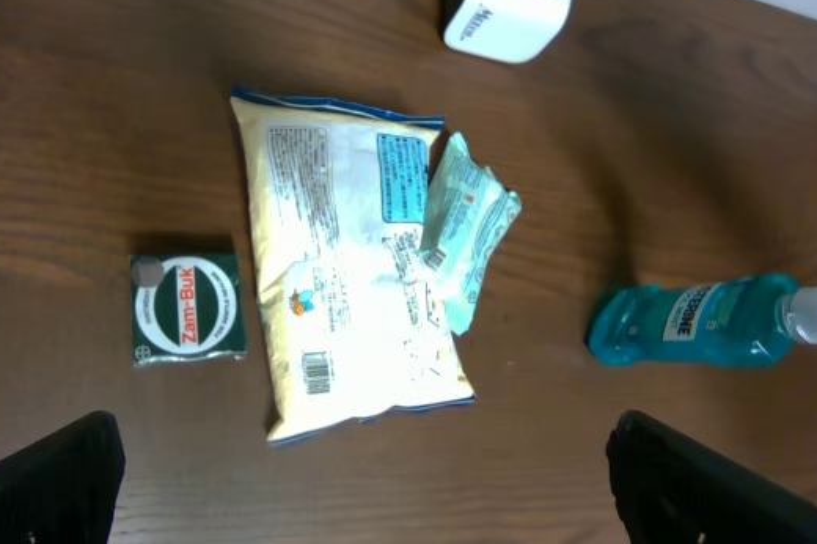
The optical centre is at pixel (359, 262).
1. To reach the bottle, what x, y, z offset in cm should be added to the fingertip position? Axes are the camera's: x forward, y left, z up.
[21.8, -23.0, -0.5]
